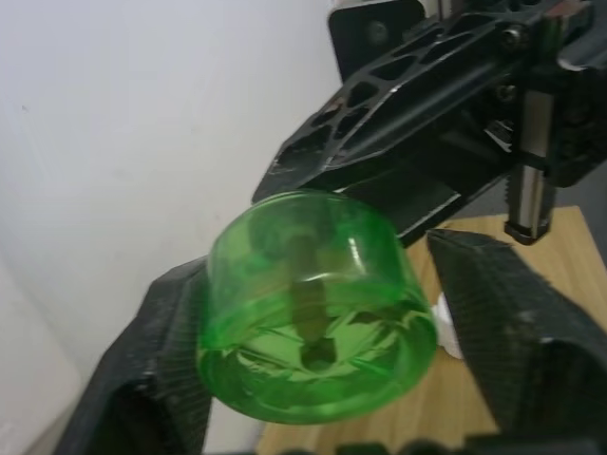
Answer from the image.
Q1. What's the distance from my viewpoint to pixel (562,390)? (in cm) A rough figure will do. Answer in JSON.
A1. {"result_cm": 6}

Q2. So how far is pixel (429,69) from pixel (562,390)? (in cm) A rough figure will do. Answer in JSON.
A2. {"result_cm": 7}

Q3. Distance from camera: which is greater, pixel (163,188) or pixel (429,69)? Answer in JSON.
A3. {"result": "pixel (163,188)"}

Q4. Give the 3D distance separating pixel (339,267) and pixel (437,230). (in cm) A rough figure will do. Answer in JSON.
A4. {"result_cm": 4}

Q5. Calculate the distance from pixel (466,1) to pixel (163,188). (in cm) A rough figure will do. Answer in JSON.
A5. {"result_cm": 24}

